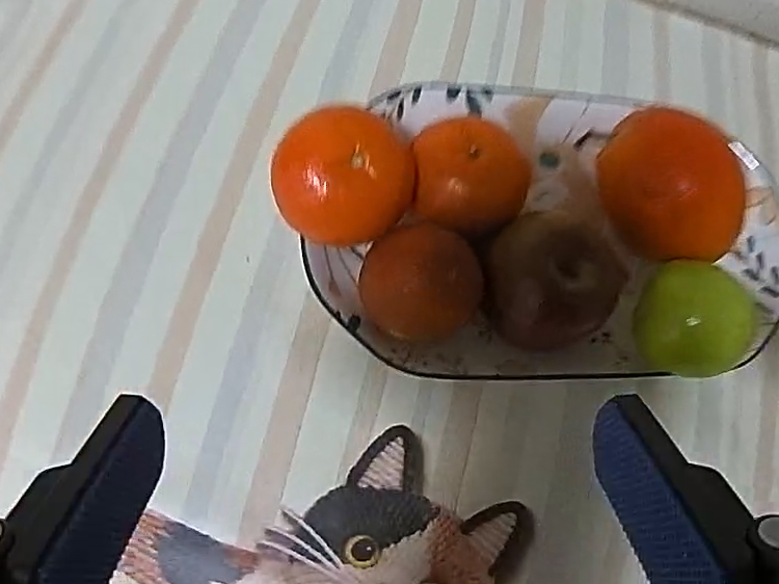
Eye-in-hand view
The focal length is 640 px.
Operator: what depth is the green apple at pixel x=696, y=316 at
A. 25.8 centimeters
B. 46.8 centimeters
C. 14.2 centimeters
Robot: A
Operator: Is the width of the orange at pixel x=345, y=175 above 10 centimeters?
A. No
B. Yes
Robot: A
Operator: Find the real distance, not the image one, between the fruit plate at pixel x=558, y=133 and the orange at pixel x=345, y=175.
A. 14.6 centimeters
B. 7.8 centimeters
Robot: A
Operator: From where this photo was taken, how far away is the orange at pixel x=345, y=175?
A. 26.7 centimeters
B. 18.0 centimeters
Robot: A
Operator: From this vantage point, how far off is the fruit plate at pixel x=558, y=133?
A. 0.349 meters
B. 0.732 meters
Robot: A
